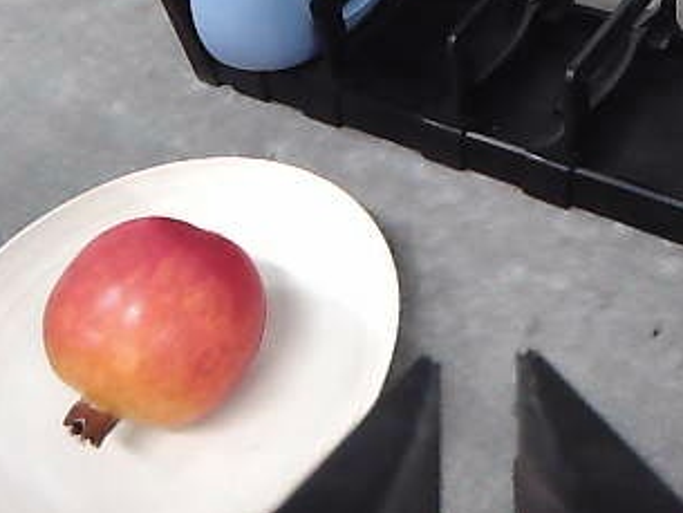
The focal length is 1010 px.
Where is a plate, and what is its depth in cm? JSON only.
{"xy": [278, 263], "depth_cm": 45.1}
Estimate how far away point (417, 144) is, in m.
0.493
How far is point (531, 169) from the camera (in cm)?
45.7
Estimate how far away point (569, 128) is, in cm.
43.3
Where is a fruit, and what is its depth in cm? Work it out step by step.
Pixel: (155, 321)
Endpoints: (64, 275), (250, 369)
Size in the image = sqrt((250 - 64)**2 + (369 - 275)**2) = 208 px
Actual size ~ 7.7 cm
Distance = focal length * actual size / size in the image = 1010 * 7.7 / 208 = 37.4 cm
